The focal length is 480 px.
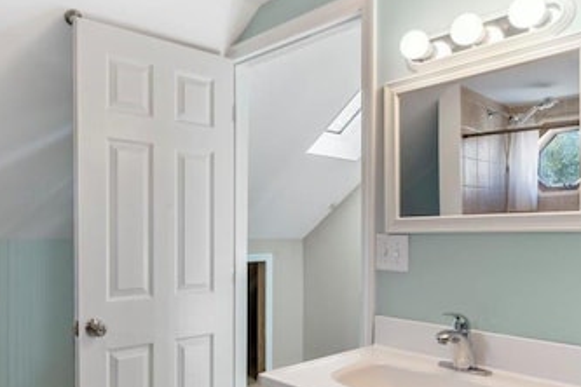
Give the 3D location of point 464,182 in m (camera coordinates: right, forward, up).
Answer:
(0.49, 1.48, 0.02)

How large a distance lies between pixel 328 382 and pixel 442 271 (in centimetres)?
53

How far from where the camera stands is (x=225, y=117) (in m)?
2.14

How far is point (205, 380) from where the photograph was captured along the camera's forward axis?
1971 millimetres

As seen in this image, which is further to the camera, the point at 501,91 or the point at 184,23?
the point at 184,23

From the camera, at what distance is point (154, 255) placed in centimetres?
183

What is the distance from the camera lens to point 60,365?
104 inches

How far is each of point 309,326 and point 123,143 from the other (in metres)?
2.55

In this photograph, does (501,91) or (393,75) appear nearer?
(501,91)

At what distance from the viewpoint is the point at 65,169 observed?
2343mm

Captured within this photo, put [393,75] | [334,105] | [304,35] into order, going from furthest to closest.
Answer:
1. [334,105]
2. [304,35]
3. [393,75]

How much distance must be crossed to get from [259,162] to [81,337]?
5.39 ft

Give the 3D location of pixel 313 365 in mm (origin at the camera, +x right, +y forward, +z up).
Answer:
(59, 1341, -490)

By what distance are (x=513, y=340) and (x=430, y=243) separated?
36cm

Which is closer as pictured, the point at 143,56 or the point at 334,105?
the point at 143,56

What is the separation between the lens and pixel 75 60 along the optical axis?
1.66 metres

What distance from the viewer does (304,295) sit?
3.89 meters

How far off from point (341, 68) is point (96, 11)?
140cm

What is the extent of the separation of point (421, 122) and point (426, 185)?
20cm

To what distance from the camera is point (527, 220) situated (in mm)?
1339

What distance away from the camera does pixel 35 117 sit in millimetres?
2002

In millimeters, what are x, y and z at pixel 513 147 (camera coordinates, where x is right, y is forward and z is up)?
(587, 1400, 115)

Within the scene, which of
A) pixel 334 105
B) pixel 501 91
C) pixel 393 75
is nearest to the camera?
pixel 501 91
